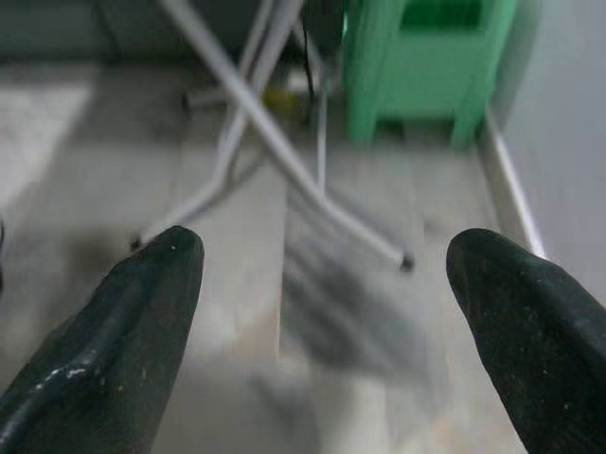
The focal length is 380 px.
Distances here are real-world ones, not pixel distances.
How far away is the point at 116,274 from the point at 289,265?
0.773m

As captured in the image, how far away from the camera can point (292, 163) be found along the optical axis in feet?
2.251

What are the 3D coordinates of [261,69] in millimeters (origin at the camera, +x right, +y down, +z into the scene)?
(-59, -222, 579)

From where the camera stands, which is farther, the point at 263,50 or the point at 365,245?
the point at 365,245

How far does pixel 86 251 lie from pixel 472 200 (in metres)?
0.897

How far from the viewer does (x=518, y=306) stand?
2.80 inches

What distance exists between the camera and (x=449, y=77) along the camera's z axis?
878 mm

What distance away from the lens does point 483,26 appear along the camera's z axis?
80.6cm

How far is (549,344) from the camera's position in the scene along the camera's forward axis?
2.49 inches

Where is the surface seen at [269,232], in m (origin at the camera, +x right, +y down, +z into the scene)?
(-0.073, 0.033, 0.885)

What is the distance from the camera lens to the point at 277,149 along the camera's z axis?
2.165ft

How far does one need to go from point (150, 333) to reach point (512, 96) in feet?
3.277

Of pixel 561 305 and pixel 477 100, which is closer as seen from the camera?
pixel 561 305

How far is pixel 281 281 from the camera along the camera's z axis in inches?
32.26

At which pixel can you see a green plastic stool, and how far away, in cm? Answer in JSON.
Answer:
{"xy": [426, 58], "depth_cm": 84.3}

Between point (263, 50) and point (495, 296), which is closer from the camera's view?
point (495, 296)

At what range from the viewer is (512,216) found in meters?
0.838

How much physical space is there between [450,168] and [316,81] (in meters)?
0.425
